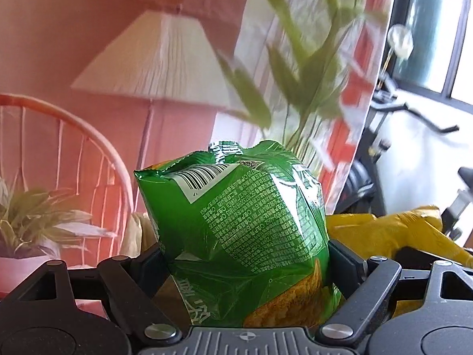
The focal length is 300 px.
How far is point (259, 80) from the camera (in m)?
0.47
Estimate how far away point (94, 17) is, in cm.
29.5
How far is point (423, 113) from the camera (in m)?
1.26
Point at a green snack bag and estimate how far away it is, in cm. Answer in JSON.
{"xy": [239, 218], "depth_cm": 10.5}
